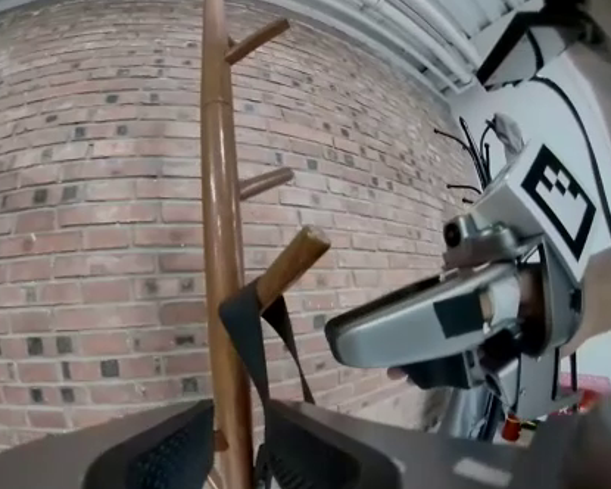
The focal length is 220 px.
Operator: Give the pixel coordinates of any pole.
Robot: (218, 184)
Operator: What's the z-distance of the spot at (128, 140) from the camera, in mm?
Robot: 430 millimeters
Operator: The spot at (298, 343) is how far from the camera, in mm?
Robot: 549 millimeters
